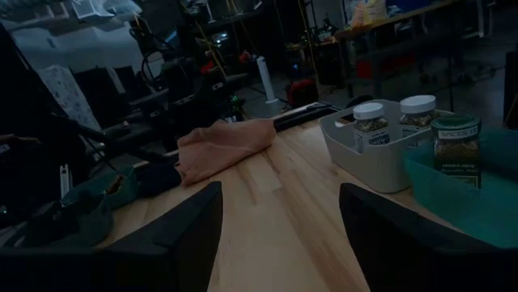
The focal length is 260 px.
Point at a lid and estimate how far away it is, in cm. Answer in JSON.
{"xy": [419, 104], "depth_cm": 35.9}
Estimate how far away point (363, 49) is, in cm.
280.1
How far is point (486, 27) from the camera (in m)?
2.455
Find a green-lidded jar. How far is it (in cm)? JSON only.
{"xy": [456, 128], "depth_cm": 27.1}
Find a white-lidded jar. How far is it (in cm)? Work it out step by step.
Pixel: (371, 124)
Edges: (354, 129), (388, 125)
Apparent span = √((388 - 354)² + (129 - 125)²) = 34 px
True span ≈ 5.0 cm
Depth = focal length · true span / apparent span = 260 · 5.0 / 34 = 38.2 cm
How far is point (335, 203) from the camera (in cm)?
38.7
